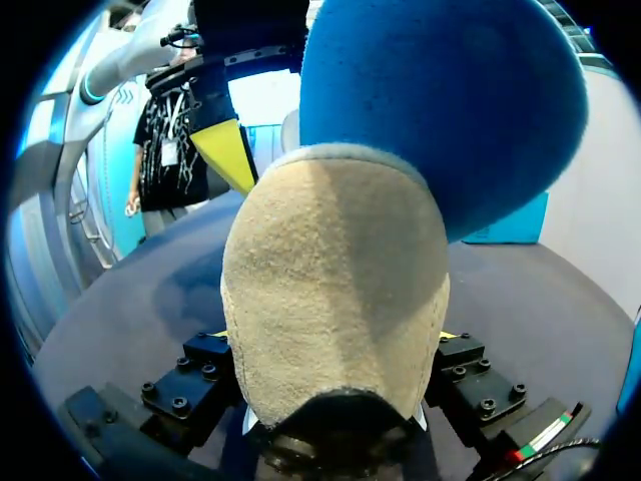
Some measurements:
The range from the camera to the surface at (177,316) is 6in.
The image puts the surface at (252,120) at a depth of 57in.
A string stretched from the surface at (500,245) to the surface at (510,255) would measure 2in.
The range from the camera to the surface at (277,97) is 55in.
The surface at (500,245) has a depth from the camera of 14in.
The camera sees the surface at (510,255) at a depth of 12in.
